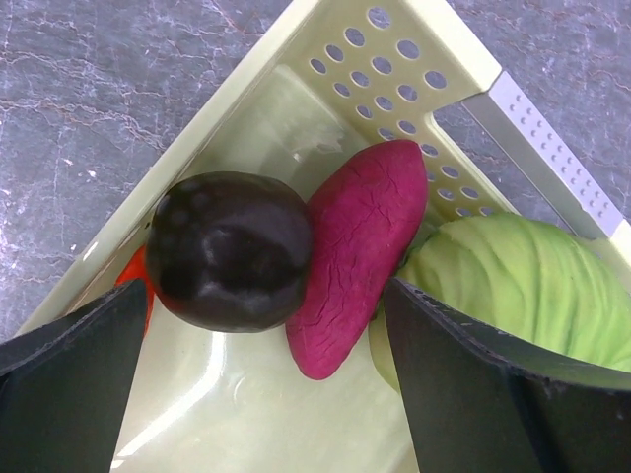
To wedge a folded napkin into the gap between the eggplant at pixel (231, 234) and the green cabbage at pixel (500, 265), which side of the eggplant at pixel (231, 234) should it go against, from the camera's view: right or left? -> right
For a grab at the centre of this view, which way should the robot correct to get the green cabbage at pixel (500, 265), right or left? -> right
